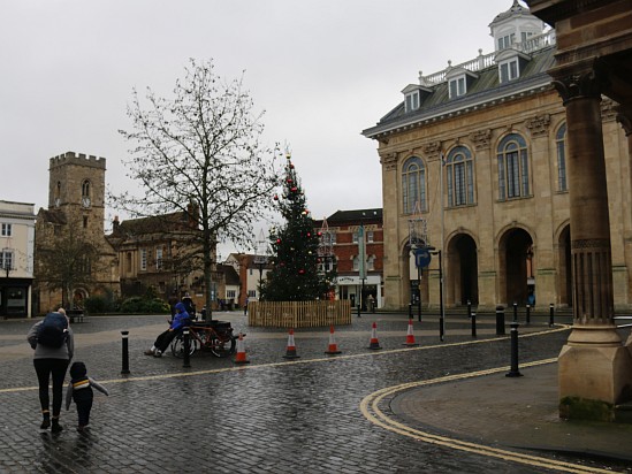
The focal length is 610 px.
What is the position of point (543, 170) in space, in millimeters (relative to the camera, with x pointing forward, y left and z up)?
(38894, -14370, 4174)

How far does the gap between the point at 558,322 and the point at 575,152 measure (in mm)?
22470

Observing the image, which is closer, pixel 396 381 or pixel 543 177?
pixel 396 381

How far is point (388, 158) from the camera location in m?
47.7

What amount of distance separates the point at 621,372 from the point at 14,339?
22694mm

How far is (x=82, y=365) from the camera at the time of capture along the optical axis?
8253mm

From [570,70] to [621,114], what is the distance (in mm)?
2341

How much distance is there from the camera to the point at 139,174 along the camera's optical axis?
910 inches

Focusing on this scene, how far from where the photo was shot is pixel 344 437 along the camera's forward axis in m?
7.45

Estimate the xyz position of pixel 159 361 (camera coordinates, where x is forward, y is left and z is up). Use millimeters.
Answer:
(15741, 4032, -3216)

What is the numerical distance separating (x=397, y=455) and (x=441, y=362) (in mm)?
8085

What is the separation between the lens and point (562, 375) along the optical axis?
8.36 metres

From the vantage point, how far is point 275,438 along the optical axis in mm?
7420

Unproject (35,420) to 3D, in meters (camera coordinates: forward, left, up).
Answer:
(8.64, 3.98, -2.60)

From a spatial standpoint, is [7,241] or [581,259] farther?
[7,241]

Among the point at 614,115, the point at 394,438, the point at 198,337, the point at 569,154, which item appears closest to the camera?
the point at 394,438

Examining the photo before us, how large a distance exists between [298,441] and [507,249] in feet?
125

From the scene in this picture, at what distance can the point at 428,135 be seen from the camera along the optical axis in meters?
45.1

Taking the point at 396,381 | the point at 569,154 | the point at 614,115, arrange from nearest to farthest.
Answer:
1. the point at 569,154
2. the point at 396,381
3. the point at 614,115

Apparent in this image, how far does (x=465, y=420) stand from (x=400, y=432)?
104cm

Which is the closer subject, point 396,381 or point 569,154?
point 569,154

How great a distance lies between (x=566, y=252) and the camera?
1523 inches

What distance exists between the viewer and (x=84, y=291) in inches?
2832
